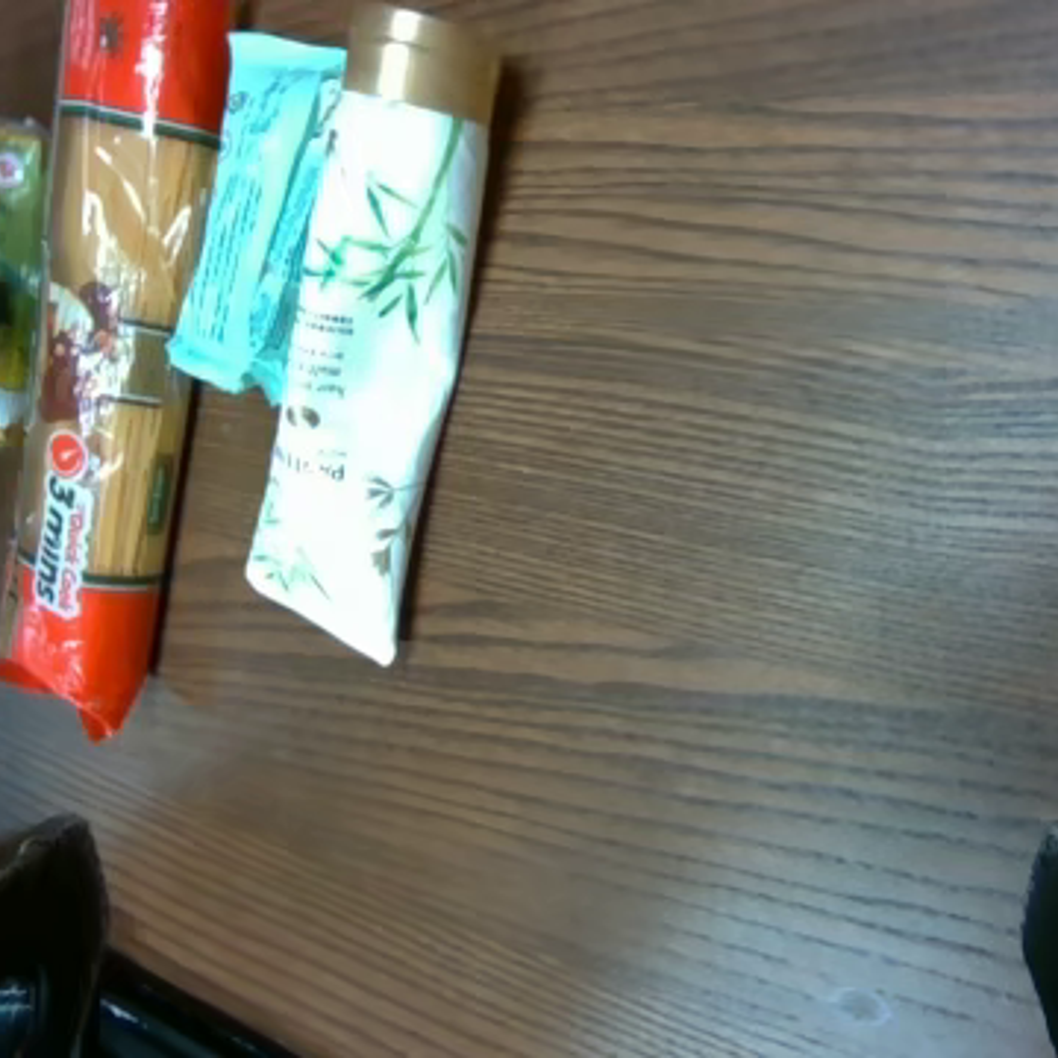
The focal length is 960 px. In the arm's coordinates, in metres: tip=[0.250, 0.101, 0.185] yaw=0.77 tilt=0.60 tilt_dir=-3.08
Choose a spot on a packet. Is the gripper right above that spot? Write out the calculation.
Packet: pixel (286, 74)
Spot straight below the gripper: (883, 614)
Offset right in the image ≈ -0.209 m
Offset up in the image ≈ 0.183 m
Image right, in the arm's axes = (cos(yaw), sin(yaw)) = (cos(0.77), sin(0.77)) = (0.718, 0.696)
Image up, in the arm's axes = (-sin(yaw), cos(yaw)) = (-0.696, 0.718)
Move = offset right × image right + offset up × image up = -0.209 × (0.718, 0.696) + 0.183 × (-0.696, 0.718) = (-0.277, -0.014) m
New position = tip + move = (0.250, 0.101) + (-0.277, -0.014) = (-0.027, 0.087) m
Distance to move = √((-0.277)² + (-0.014)²) = 0.277 m
Lined up (within 0.02 m)? 0.277 ≥ 0.02, so no
